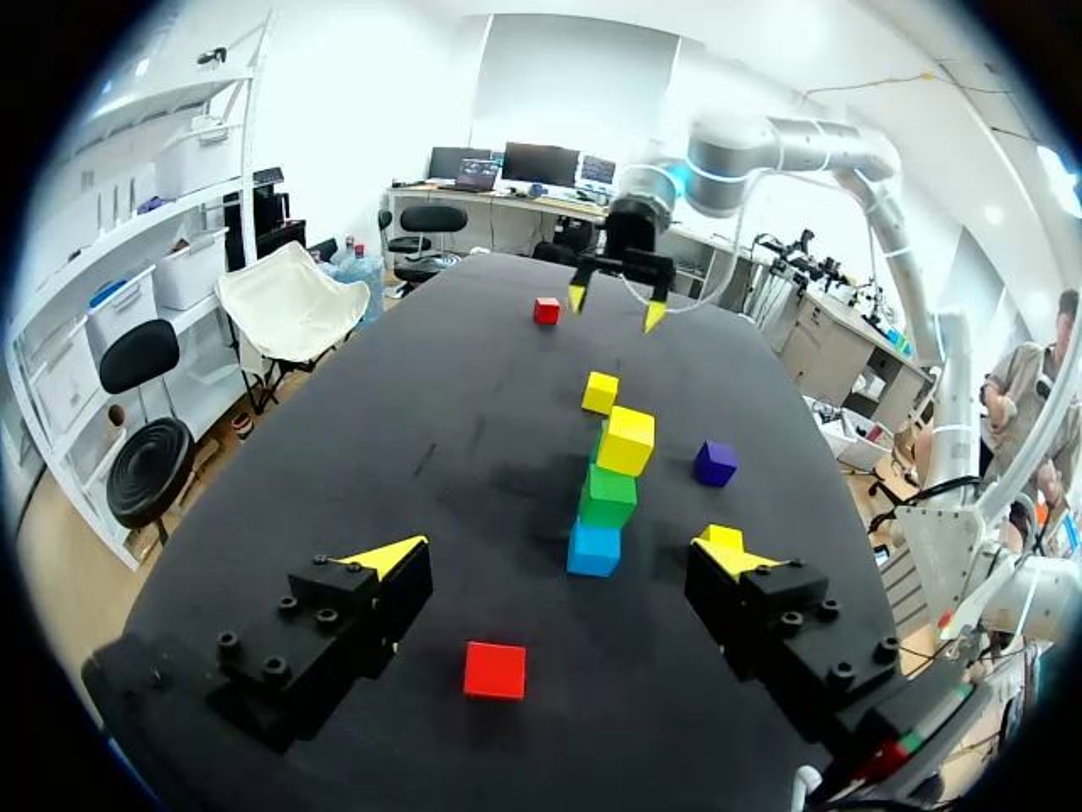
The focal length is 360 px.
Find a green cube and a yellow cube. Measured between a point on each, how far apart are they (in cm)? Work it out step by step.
Green cube: at (611, 498), depth ≈ 21.5 cm
Yellow cube: at (626, 449), depth ≈ 21.9 cm
Gap in the image plane ≈ 3.2 cm
Depth gap = 21.9 - 21.5 = 0.4 cm
Straight-line distance = sqrt(gap in the image plane^2 + depth gap^2) = sqrt(3.2^2 + 0.4^2) = 3.2 cm
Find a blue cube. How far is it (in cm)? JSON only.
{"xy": [595, 545], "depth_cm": 22.0}
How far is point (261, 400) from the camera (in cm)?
120.7
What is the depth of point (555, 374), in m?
0.420
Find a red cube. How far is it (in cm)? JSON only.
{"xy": [494, 667], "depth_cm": 14.9}
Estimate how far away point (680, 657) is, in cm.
19.1
